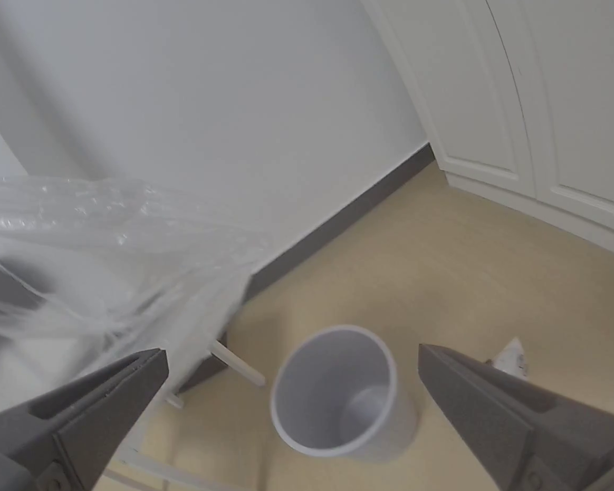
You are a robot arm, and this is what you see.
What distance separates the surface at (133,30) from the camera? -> 60.5 cm
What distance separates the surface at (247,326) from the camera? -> 105.0 cm
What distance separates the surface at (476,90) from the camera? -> 54.5 cm
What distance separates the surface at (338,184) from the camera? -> 106.4 cm
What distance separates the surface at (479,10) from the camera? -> 37.2 cm
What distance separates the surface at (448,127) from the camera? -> 73.9 cm
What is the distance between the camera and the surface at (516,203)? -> 70.3 cm
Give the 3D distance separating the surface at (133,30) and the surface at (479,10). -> 96.9 cm
